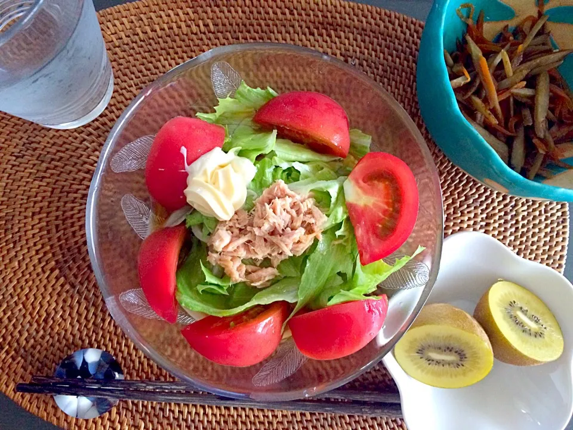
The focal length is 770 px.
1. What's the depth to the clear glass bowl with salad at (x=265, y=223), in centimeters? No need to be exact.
around 40 centimeters
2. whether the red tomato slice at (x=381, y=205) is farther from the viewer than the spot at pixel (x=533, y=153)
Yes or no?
no
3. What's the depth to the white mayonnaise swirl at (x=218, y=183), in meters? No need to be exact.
around 0.40 meters
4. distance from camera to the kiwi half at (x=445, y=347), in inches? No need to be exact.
around 17 inches
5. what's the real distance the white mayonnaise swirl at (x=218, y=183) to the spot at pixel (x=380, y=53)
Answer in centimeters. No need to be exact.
around 15 centimeters
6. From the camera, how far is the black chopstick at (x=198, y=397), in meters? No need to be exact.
around 0.45 meters
